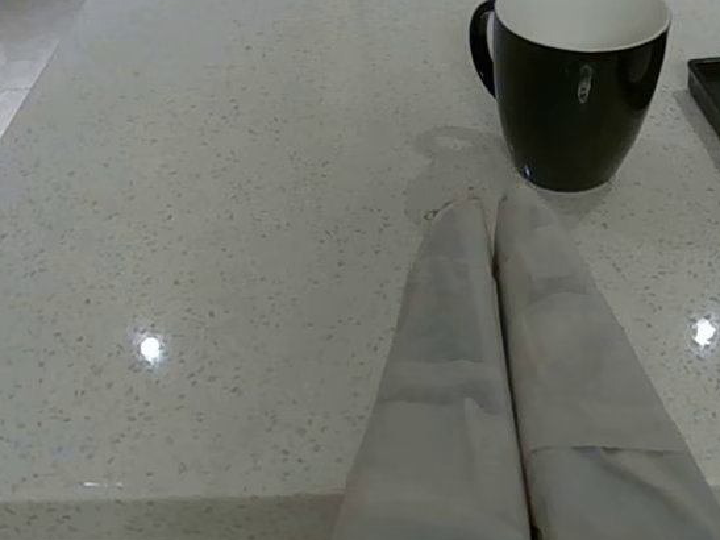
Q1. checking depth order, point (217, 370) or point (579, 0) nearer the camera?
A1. point (217, 370)

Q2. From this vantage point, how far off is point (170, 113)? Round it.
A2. 56 centimetres

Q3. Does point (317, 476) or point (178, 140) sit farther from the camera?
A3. point (178, 140)

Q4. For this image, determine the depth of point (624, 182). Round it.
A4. 48 centimetres

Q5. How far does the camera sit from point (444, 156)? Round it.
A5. 51 centimetres

